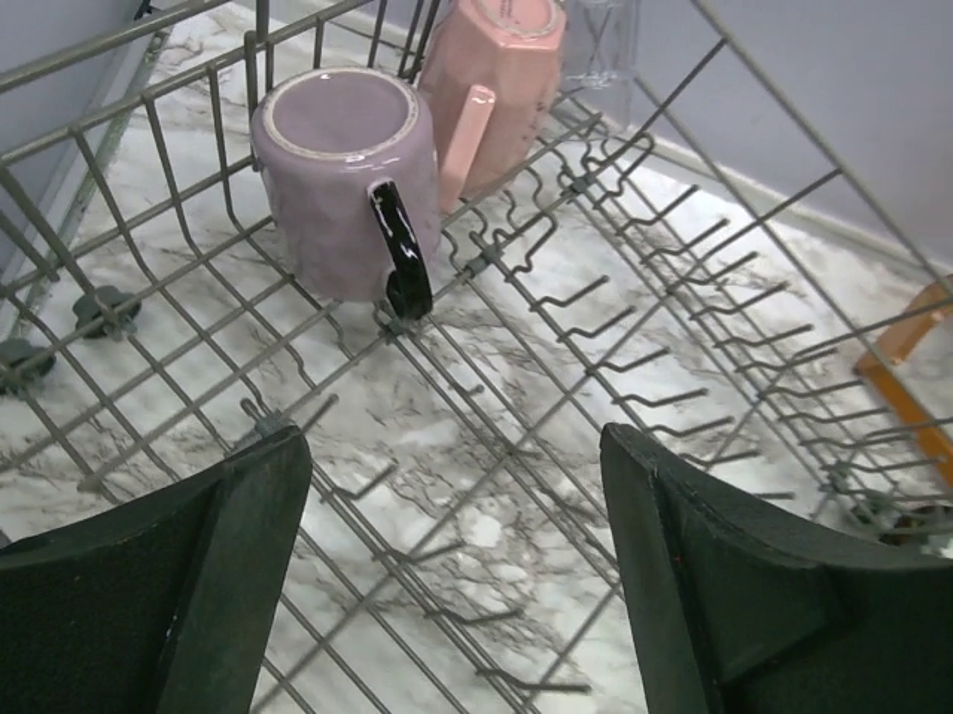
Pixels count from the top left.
Question: If a laser dot intended for the pink mug seen at (492,66) fell on the mauve mug seen at (343,134), would the dot be off to the left or right of where it should be?
Answer: Left

Question: Relative to the gripper in the camera image, which side does the mauve mug seen at (343,134) occupy, right or left?
Answer: Left

